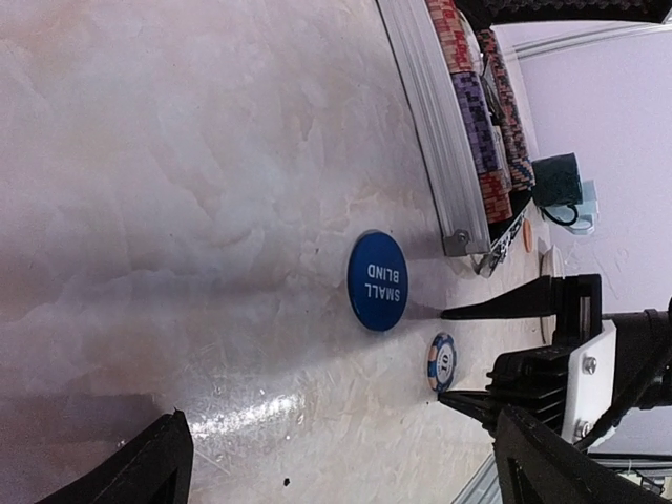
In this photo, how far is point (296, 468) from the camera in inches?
5.19

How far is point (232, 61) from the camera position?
124mm

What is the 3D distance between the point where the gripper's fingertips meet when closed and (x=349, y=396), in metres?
0.067

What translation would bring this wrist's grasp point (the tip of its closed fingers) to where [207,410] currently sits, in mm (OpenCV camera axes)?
(-43, -1, 12)

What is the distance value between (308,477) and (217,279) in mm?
92

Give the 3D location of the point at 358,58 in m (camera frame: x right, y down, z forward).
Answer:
(0.012, -0.110, 0.190)

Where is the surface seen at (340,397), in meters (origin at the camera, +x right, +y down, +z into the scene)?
(0.002, 0.064, 0.156)

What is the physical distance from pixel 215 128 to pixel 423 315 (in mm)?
160

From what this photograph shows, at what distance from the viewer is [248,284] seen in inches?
4.90

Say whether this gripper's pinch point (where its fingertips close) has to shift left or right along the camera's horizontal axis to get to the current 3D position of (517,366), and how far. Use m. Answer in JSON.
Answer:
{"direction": "right", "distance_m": 0.062}

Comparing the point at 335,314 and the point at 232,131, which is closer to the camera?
the point at 232,131

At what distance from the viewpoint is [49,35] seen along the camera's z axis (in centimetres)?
7.2

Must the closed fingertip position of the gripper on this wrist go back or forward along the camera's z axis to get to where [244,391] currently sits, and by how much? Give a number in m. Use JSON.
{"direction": "forward", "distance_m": 0.024}

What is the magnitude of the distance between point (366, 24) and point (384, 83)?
0.136 ft

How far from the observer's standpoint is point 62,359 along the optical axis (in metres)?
0.075

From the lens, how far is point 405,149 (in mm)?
221

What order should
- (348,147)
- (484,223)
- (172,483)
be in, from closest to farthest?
(172,483) → (348,147) → (484,223)

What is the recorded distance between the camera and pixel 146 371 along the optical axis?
0.093 m

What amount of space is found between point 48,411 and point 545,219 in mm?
746

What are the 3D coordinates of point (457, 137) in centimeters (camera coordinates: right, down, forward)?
(7.5, -7.2, 21.7)

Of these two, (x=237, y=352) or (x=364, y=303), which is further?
(x=364, y=303)

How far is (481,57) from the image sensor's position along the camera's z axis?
0.290 m

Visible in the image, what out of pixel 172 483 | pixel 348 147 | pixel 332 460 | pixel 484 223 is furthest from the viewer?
pixel 484 223

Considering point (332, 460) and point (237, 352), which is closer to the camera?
point (237, 352)

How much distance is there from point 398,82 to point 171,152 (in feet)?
0.560

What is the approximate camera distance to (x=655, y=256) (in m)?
0.589

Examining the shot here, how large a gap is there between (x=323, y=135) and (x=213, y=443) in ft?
0.434
